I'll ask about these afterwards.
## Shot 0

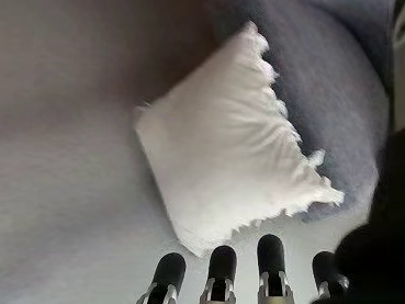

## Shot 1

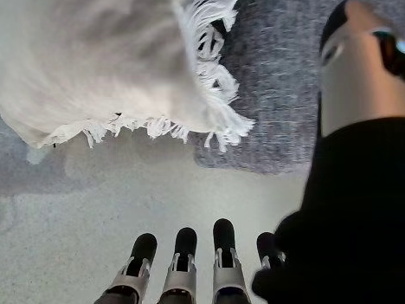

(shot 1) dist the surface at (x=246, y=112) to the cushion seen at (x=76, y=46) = 14.7 cm
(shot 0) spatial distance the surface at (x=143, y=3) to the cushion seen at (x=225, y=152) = 72.1 cm
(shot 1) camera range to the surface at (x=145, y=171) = 60.7 cm
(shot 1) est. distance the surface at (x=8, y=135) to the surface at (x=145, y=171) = 25.7 cm
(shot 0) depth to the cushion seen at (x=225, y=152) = 72.4 cm
